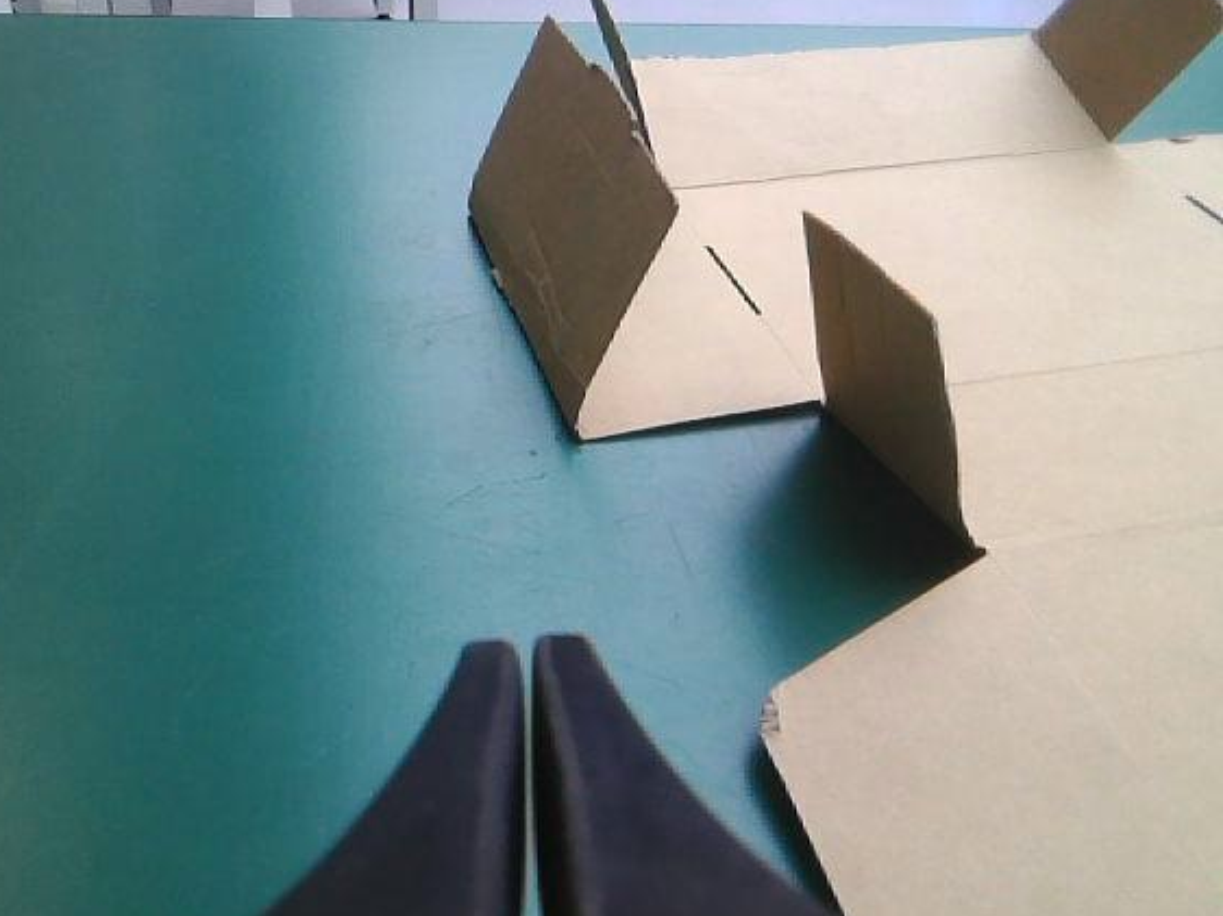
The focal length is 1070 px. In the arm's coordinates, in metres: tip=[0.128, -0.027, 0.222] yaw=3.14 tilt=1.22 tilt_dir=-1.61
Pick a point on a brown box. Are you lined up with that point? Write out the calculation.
Brown box: at (1047, 793)
Where the gripper would land if lowered straight down: below the picture
Gap right in the picture ≈ 0.157 m
Gap up in the picture ≈ 0.085 m
Picture right, in the arm's axes = (cos(yaw), sin(yaw)) = (cos(3.14), sin(3.14)) = (-1.000, 0.002)
Picture up, in the arm's axes = (-sin(yaw), cos(yaw)) = (-0.002, -1.000)
Move = gap right × picture right + gap up × picture up = 0.157 × (-1.000, 0.002) + 0.085 × (-0.002, -1.000) = (-0.157, -0.085) m
Target = tip + move = (0.128, -0.027) + (-0.157, -0.085) = (-0.029, -0.112) m
Distance to move = √((-0.157)² + (-0.085)²) = 0.179 m
Lined up (within 0.02 m)? 0.179 ≥ 0.02, so no
